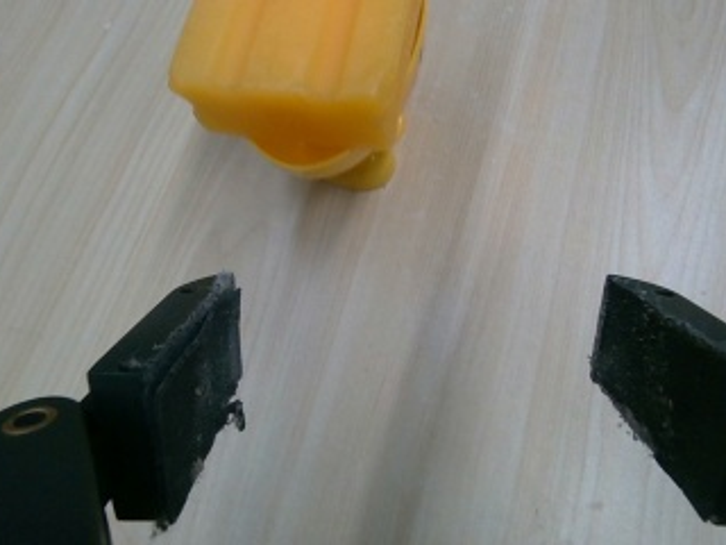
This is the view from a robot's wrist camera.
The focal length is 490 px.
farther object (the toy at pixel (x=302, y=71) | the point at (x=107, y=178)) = point at (x=107, y=178)
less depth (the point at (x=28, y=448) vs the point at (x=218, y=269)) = point at (x=28, y=448)
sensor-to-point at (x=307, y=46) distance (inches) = 6
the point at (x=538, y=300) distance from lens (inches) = 8
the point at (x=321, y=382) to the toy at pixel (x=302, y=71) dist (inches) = 5
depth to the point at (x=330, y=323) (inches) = 8
